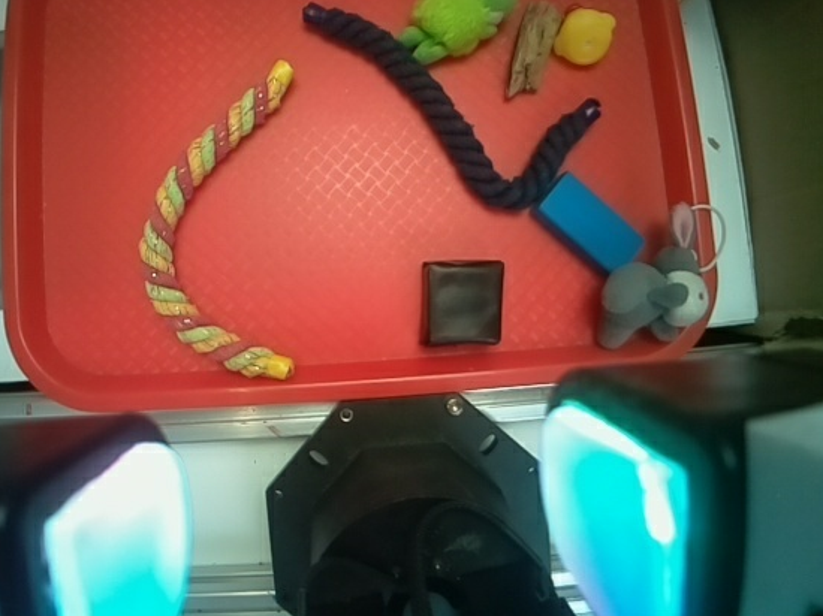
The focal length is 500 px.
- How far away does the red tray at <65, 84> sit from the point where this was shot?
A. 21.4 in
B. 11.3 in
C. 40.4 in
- B.
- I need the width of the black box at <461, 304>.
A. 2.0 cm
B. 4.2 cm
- B.
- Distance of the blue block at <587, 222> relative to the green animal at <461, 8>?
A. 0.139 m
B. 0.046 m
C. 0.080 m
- A.
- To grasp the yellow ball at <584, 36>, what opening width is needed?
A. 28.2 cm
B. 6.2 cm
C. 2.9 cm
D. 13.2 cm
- C.
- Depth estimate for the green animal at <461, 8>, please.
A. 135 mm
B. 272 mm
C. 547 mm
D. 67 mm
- B.
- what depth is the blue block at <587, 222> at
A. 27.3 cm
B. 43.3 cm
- A.
